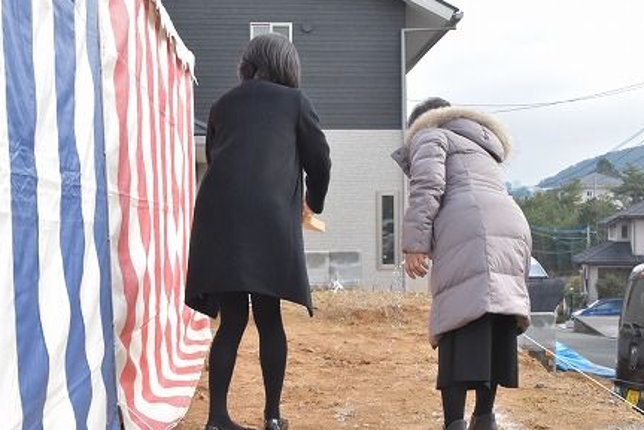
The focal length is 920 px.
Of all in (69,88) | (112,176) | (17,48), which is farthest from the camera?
(112,176)

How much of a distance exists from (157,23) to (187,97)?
1970mm

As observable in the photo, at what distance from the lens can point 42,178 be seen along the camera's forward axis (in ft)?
8.88

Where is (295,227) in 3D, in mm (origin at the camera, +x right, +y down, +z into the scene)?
(-118, 57, 4170)

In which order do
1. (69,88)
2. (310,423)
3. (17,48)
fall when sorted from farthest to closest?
(310,423), (69,88), (17,48)

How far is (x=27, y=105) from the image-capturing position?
259cm

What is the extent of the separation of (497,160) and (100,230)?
1.77 meters

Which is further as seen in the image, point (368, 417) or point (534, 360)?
point (534, 360)

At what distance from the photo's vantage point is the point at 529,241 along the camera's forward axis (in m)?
3.86

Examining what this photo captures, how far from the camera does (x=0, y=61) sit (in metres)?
2.36

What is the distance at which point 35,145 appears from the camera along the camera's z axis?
8.69 feet

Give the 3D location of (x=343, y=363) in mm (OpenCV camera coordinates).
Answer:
(163, 1114, 6905)

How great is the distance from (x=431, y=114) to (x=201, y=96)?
52.0ft

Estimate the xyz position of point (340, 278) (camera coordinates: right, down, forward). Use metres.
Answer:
(0.37, 1.27, 18.38)

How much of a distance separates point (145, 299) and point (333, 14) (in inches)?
612

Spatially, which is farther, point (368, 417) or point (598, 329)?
point (598, 329)

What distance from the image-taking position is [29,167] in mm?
2579

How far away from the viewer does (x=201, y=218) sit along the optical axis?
4.10m

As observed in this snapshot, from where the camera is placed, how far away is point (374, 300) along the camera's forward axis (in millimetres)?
11435

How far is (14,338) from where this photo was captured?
2.37m

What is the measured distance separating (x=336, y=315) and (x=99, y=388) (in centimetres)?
737

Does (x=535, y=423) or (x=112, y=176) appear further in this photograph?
(x=535, y=423)

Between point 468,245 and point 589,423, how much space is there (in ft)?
5.29
